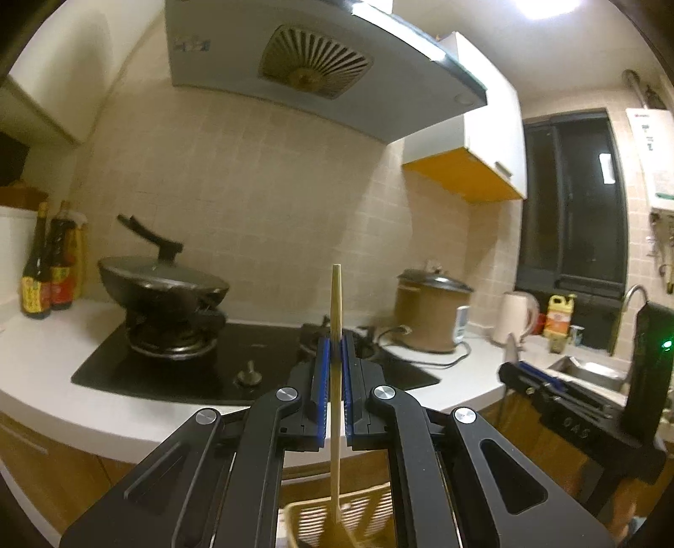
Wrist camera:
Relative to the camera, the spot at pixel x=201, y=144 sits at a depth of 0.667 m.
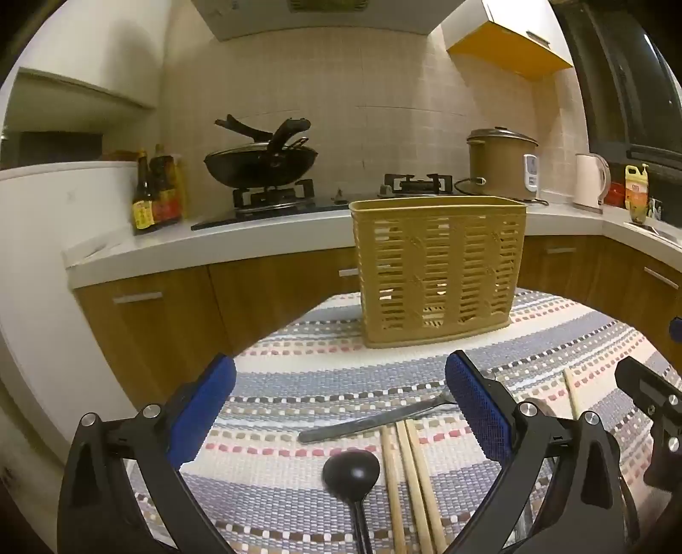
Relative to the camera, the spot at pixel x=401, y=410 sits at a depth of 0.188 m.
